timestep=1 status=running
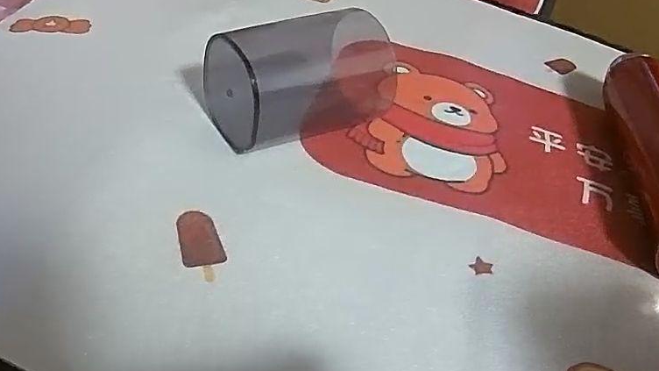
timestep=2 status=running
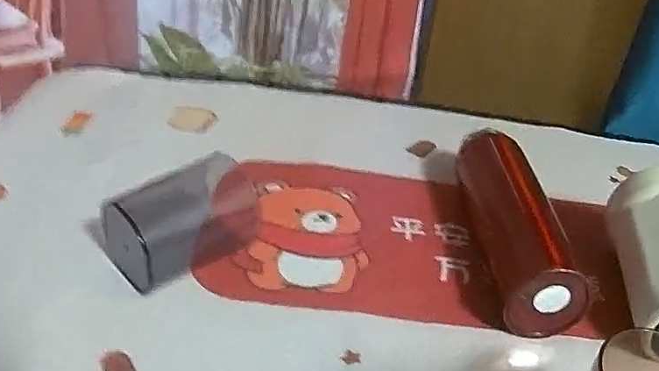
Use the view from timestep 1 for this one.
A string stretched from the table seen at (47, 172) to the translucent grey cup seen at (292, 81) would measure 139mm.
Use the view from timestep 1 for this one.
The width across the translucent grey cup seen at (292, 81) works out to 68mm.
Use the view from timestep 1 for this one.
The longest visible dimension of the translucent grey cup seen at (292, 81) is 114mm.
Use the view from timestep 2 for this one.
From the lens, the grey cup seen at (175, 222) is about 411mm away.
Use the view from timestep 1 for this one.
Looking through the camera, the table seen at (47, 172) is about 321mm away.
